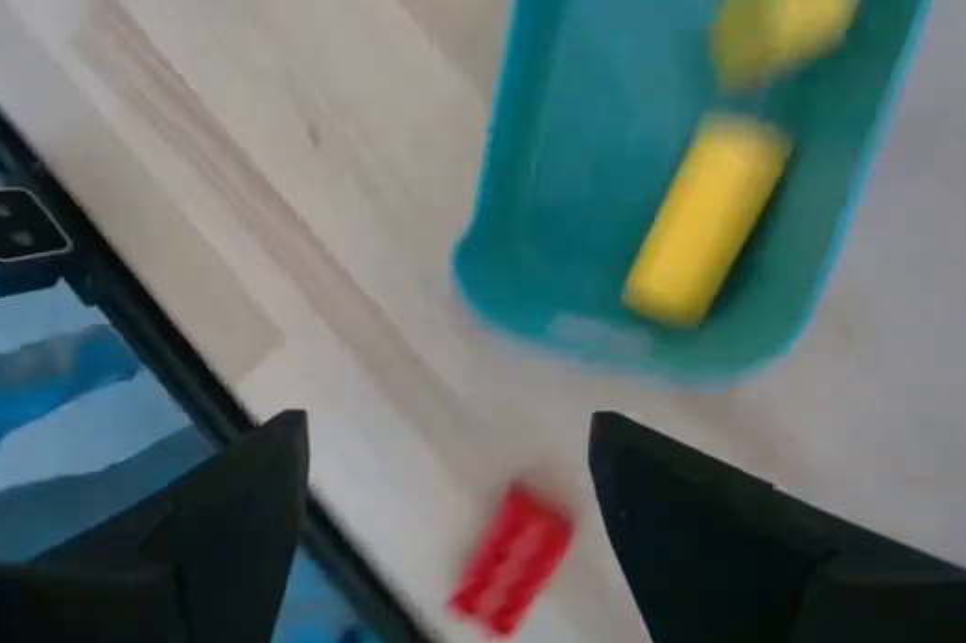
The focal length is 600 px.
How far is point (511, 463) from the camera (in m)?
0.267
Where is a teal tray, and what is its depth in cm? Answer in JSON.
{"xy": [607, 89], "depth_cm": 21.9}
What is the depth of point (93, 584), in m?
0.041
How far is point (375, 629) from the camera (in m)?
0.308
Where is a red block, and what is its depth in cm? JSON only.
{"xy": [528, 537], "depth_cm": 25.8}
